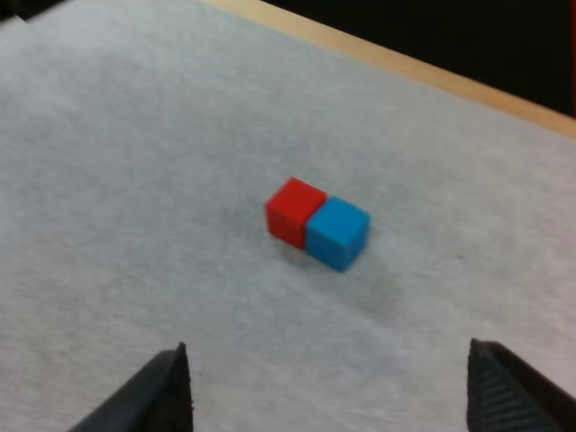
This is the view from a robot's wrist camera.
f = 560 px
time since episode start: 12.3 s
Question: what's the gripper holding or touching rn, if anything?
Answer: The gripper isn't holding anything.

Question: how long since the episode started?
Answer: 12.3 s

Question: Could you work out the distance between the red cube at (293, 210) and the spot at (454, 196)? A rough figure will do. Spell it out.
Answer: one hundred sixty-three millimetres

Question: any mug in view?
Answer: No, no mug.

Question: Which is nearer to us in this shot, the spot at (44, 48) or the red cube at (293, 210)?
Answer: the red cube at (293, 210)

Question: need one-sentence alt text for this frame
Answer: A red cube and a blue cube sit side by side on a pale grey surface, with dark gripper tips at the bottom edge.

